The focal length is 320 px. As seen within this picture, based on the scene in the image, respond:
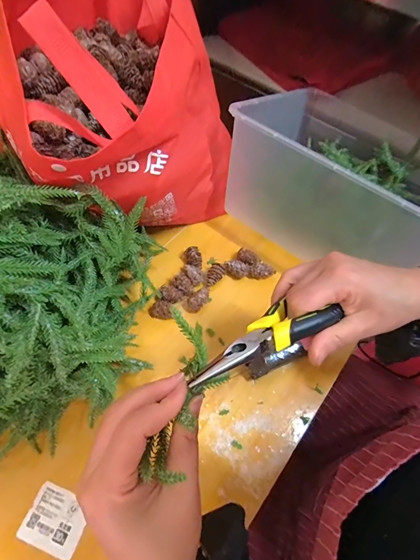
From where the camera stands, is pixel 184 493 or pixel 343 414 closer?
pixel 184 493

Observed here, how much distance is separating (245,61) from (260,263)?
48.2cm

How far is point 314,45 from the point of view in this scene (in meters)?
0.57

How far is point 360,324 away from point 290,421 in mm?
193

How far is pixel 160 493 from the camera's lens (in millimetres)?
182

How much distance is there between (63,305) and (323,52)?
61.0 cm

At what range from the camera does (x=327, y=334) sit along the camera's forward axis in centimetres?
23.3

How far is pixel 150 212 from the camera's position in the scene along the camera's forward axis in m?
0.40

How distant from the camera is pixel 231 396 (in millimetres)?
383

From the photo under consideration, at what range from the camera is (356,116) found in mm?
556

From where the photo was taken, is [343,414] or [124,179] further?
[343,414]

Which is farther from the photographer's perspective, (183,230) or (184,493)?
(183,230)

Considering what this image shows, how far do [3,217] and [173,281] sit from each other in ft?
0.69

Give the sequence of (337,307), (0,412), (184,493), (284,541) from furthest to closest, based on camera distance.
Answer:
(284,541) > (0,412) > (337,307) > (184,493)

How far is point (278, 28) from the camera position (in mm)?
611

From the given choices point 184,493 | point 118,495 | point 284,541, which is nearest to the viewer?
point 118,495

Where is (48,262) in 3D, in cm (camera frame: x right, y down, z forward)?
(-15.5, -1.7, 30.7)

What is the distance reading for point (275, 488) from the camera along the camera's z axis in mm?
398

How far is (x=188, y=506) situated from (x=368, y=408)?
0.33 meters

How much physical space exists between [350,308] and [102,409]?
27.1cm

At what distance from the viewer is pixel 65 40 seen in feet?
0.74

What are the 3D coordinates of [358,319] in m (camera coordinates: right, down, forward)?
(0.110, 0.029, 0.235)

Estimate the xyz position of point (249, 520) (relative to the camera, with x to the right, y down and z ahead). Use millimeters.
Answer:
(40, 243, 326)
